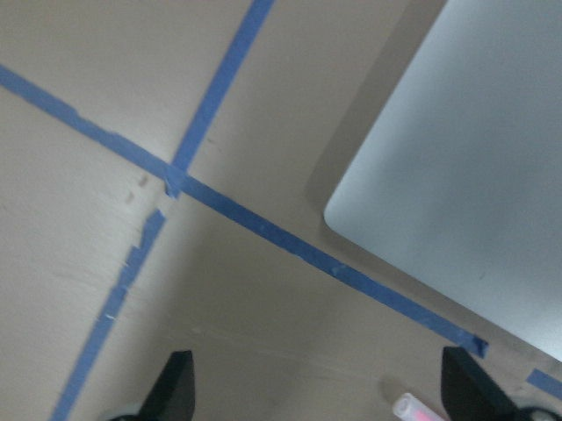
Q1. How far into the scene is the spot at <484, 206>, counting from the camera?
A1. Approximately 22 cm

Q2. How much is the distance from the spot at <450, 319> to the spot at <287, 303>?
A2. Approximately 10 cm

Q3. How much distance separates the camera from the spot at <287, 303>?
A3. Approximately 24 cm

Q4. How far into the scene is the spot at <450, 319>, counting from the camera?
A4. Approximately 24 cm

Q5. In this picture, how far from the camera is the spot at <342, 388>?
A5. Approximately 25 cm

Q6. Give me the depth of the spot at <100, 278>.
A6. Approximately 24 cm

